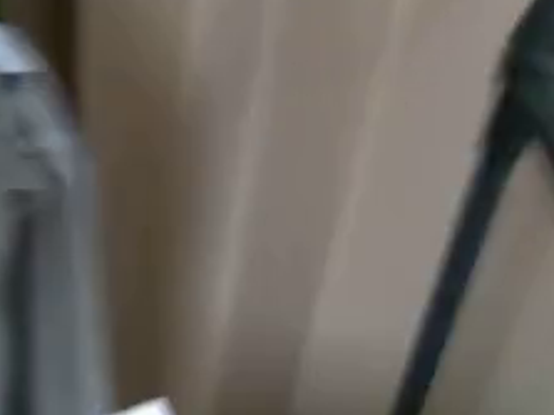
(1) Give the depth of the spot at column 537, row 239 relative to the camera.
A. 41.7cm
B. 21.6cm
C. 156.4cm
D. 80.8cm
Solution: D
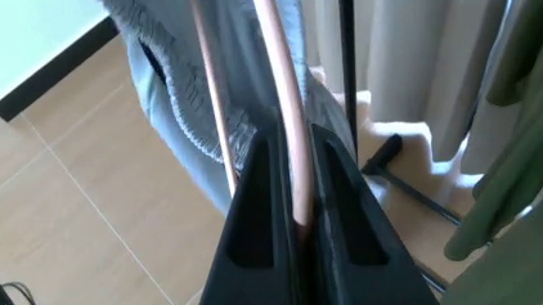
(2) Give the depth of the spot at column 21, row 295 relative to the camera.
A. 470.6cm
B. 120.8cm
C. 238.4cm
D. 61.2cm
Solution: B
